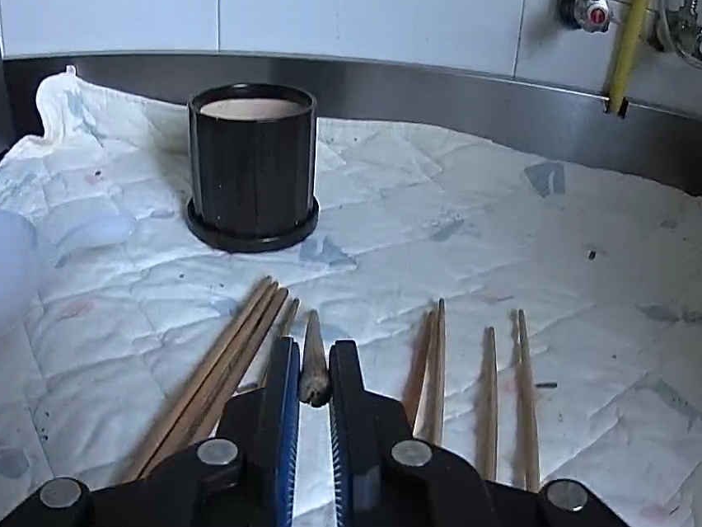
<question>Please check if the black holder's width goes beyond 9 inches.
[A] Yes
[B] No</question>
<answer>B</answer>
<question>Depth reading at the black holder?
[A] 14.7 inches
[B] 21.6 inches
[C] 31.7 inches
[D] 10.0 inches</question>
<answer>A</answer>
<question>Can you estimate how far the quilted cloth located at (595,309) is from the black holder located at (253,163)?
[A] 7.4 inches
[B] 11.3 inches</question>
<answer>B</answer>
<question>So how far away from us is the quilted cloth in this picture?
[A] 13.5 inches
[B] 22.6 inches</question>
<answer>A</answer>
